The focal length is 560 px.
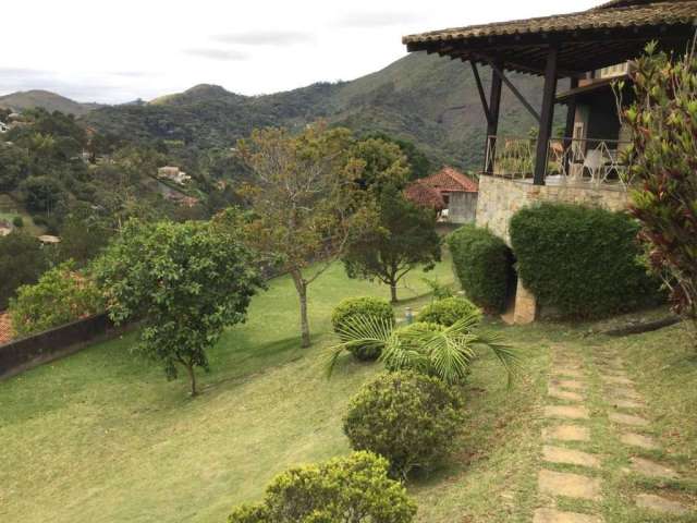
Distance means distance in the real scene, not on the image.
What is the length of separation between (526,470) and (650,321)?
5748mm

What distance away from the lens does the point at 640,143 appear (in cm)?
474

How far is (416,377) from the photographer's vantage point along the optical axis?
6.50 m

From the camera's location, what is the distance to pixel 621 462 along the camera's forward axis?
5.39 metres

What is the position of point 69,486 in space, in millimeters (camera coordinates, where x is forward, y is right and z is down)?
(10367, -5200, 4186)

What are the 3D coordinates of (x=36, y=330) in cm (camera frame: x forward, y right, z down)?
(1744, -977, 217)

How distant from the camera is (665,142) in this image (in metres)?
4.26

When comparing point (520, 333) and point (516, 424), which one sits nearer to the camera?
point (516, 424)

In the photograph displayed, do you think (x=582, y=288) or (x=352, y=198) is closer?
(x=582, y=288)

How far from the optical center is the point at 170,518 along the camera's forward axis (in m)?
7.48

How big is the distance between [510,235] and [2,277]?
24606 mm

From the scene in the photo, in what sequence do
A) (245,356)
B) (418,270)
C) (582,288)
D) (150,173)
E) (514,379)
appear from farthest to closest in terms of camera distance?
(150,173) > (418,270) > (245,356) > (582,288) > (514,379)

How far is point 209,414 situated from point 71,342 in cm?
791

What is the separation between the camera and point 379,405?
6.18 meters

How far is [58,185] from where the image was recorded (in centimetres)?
5906

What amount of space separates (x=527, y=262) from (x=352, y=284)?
1655cm

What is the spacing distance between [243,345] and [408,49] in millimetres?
11048

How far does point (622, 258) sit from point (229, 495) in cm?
765

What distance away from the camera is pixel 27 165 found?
61.3 m

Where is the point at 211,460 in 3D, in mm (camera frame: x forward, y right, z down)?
(9453, -2320, 3373)

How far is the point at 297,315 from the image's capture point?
21969mm

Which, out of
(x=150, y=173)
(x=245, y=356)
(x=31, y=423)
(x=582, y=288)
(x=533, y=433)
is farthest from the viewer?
(x=150, y=173)

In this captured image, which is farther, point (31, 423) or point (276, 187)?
point (276, 187)
